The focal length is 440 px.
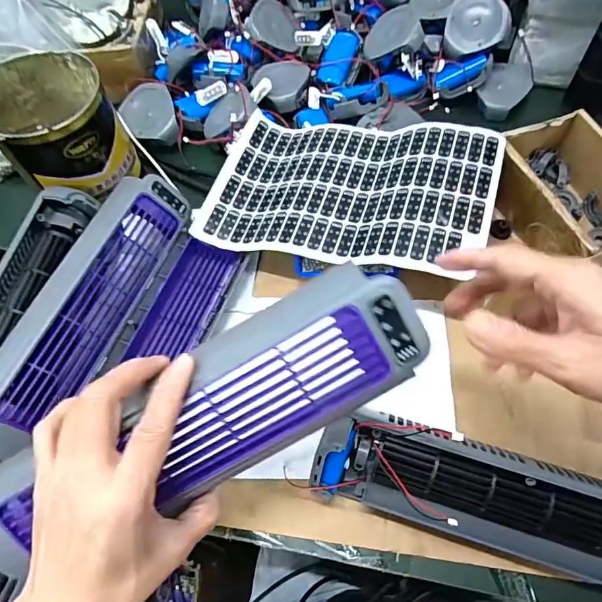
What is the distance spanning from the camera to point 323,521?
0.349 meters

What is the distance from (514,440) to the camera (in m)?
0.381

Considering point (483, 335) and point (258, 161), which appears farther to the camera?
point (258, 161)

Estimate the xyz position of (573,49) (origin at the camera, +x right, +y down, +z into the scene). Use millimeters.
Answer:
(342, -307, 570)

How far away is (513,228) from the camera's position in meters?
0.486

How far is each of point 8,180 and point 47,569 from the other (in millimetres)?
505

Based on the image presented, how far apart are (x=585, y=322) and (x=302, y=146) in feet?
1.281

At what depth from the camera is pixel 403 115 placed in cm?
55.4

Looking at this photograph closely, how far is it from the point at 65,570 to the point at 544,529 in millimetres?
315

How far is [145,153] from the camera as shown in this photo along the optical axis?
562mm

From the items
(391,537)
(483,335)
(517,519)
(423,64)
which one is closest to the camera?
(483,335)

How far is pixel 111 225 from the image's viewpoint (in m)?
0.453

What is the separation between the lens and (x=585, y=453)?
370mm

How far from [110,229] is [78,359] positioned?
12.8 centimetres

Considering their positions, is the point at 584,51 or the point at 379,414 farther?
the point at 584,51

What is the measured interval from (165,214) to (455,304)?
12.48 inches

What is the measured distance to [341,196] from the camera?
468mm

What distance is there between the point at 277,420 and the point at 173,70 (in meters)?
0.497

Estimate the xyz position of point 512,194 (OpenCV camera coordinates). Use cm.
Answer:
(23.2, -11.2, 48.1)

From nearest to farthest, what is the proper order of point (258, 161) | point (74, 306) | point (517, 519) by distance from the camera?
point (517, 519)
point (74, 306)
point (258, 161)

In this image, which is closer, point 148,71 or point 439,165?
point 439,165

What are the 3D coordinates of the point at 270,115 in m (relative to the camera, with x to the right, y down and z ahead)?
(-0.033, -0.220, 0.578)

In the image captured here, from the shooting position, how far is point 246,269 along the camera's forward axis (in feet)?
1.547
